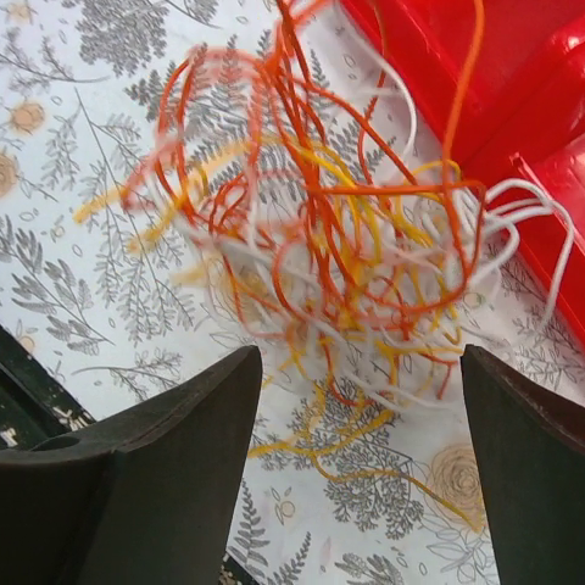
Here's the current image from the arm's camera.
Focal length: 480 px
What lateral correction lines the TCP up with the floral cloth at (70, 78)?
left 17.3 cm
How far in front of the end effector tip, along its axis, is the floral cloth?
19.5 cm
